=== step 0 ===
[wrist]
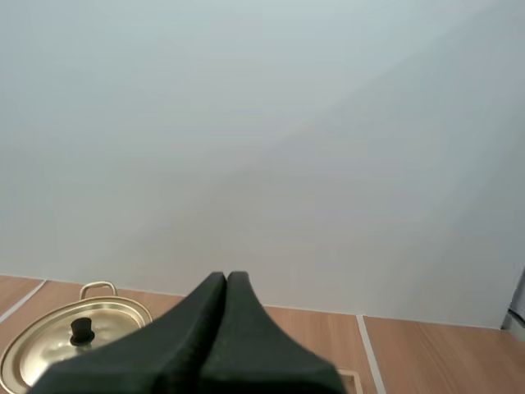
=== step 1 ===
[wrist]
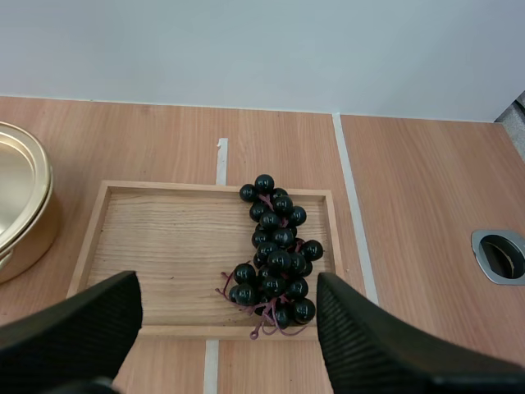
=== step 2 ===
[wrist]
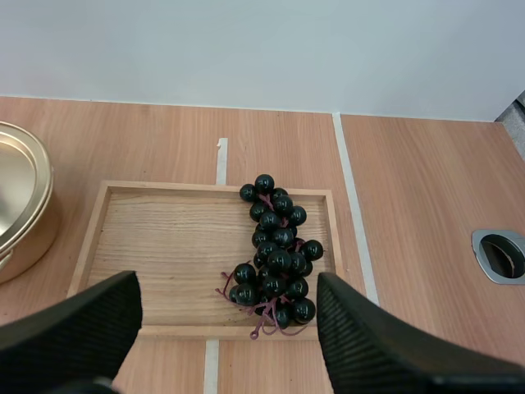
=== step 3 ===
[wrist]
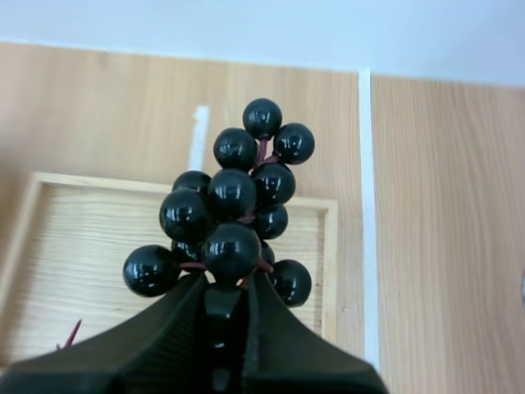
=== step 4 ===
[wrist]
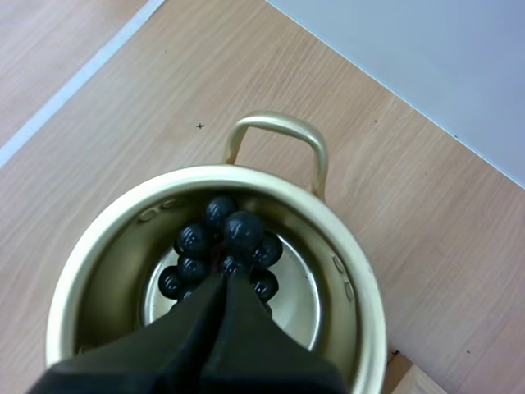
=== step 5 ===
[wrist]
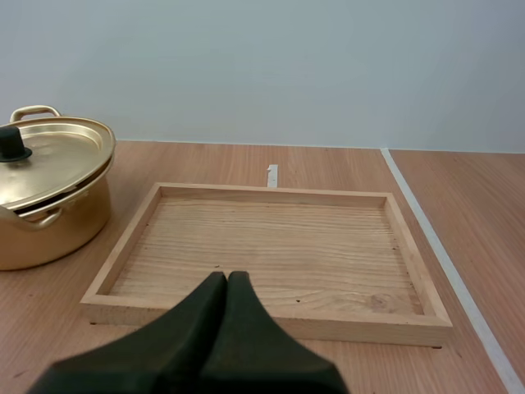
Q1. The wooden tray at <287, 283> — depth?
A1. 26.3 cm

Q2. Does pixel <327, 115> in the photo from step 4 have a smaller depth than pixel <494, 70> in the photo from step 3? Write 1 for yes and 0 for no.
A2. 1

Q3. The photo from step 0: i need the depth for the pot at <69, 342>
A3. 39.6 cm

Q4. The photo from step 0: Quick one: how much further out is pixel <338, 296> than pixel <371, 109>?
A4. 11.7 cm

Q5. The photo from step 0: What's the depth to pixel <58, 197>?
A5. 56.4 cm

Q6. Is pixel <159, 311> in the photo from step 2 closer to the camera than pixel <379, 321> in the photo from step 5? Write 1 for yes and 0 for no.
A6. 0

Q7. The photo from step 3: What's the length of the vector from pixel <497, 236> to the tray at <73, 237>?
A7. 37.8 cm

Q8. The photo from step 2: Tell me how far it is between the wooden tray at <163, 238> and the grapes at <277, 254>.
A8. 13.3 cm

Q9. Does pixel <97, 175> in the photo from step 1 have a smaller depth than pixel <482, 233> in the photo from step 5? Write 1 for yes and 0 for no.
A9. 0

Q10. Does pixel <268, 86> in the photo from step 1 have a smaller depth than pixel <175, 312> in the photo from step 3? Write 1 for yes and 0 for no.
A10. 0

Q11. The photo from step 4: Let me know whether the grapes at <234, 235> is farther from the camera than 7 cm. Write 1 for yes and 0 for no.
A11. 1

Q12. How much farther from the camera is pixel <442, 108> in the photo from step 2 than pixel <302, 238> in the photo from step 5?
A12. 16.4 cm

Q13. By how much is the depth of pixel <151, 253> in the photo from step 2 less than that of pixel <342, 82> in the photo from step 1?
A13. 10.0 cm

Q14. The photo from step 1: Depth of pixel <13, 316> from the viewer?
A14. 29.6 cm

